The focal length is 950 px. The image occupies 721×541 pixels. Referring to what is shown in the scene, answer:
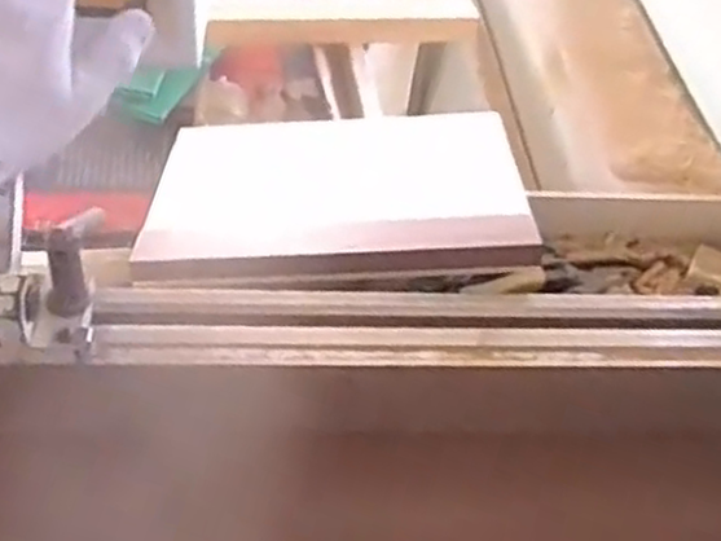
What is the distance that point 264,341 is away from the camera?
71.2 cm

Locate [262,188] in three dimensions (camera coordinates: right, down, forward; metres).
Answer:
(-0.092, -0.078, 0.875)

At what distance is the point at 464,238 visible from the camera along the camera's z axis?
0.778 metres

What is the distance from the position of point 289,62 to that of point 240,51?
2.60 inches

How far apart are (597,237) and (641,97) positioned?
314 mm

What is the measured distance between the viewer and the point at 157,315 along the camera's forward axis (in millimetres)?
724

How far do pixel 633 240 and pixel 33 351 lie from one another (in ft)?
1.844

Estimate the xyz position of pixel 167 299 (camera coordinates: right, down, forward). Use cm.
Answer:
(-15.2, 2.1, 74.4)

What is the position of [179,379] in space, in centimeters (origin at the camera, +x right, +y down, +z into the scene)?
(-12.8, 7.5, 67.1)

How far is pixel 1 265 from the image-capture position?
669 mm

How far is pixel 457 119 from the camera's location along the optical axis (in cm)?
98.7

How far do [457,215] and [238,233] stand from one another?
189 millimetres

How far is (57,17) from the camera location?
463 millimetres

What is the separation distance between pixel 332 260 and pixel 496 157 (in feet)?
0.717

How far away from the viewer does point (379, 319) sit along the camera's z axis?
2.448 ft

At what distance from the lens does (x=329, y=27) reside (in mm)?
1220

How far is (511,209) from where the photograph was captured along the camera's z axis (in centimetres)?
81.9
